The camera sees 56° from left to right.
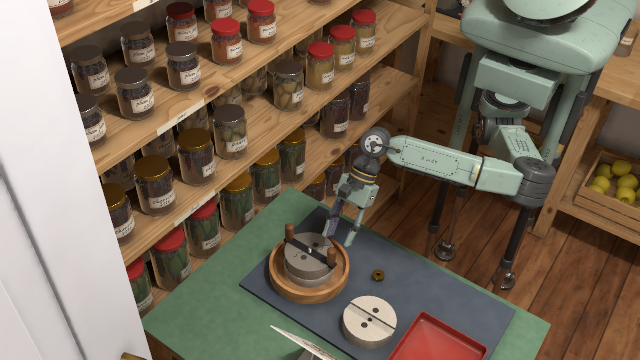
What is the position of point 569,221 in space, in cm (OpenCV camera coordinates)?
(118.6, 19.7, 283.4)

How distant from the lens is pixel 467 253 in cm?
266.4

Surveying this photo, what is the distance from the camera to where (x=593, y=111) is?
2.26 metres

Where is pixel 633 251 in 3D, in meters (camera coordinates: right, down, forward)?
(1.426, 0.325, 2.710)

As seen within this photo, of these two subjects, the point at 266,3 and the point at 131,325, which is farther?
the point at 266,3

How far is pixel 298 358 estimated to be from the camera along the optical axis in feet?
4.63

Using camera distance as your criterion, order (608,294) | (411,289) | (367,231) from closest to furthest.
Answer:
(411,289) < (367,231) < (608,294)

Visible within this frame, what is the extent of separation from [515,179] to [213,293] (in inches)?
31.36

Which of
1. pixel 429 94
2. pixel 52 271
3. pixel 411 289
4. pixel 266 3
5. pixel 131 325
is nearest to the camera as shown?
pixel 52 271

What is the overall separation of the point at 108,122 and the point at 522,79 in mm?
1035

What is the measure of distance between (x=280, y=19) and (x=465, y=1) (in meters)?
1.16

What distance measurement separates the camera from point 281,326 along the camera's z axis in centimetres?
147.3

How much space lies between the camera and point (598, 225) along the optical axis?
2529 millimetres

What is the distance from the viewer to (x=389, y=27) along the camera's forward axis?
214.4 centimetres

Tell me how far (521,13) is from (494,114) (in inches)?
11.08

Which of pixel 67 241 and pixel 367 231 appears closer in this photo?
pixel 67 241

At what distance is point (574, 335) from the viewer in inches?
93.41

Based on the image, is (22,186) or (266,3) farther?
(266,3)

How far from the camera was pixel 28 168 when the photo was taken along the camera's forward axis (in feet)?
2.13

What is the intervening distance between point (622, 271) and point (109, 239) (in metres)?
2.43

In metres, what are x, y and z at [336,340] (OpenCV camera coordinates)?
(0.040, 0.387, 1.436)

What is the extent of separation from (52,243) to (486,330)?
109.1cm

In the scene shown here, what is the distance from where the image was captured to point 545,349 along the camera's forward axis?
2.32 metres
